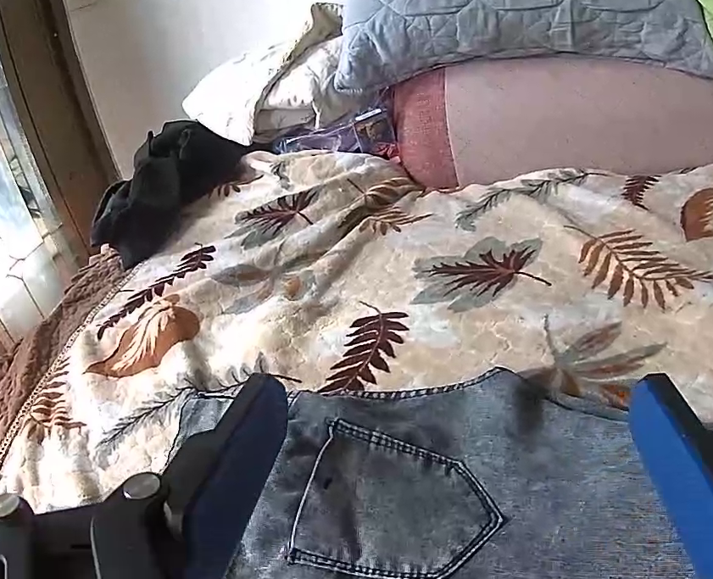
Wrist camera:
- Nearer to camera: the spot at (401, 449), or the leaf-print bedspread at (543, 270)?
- the spot at (401, 449)
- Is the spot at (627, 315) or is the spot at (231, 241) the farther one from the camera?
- the spot at (231, 241)
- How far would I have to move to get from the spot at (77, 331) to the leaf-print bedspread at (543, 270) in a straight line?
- ~61.6 cm
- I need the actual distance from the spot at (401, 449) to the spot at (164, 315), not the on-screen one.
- ~35.2 cm
